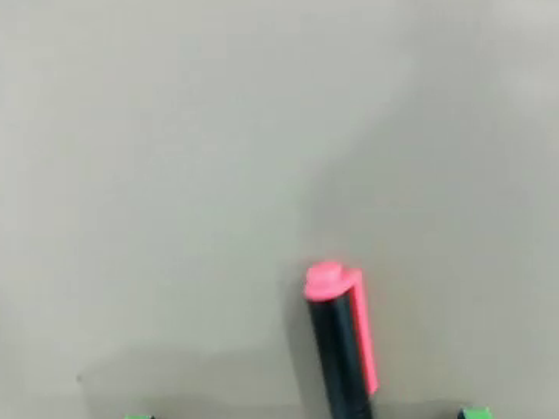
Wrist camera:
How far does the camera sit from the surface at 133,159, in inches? 5.2
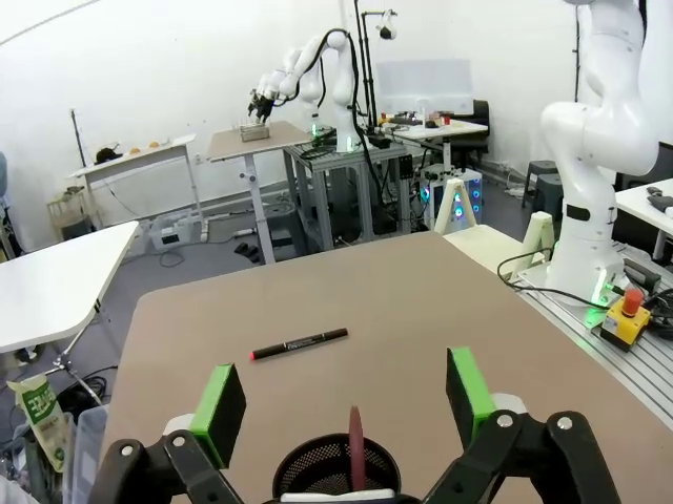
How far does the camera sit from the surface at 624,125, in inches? 18.9
